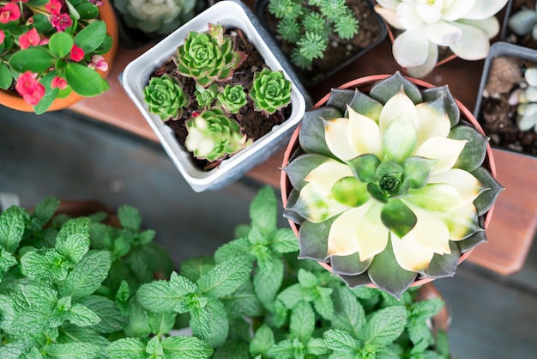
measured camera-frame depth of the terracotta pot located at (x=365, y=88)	18 inches.
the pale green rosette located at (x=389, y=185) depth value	17 inches.
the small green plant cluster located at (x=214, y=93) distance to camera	18 inches.
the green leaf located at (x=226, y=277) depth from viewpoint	19 inches.
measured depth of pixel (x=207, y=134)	16 inches.
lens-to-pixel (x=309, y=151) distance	18 inches.
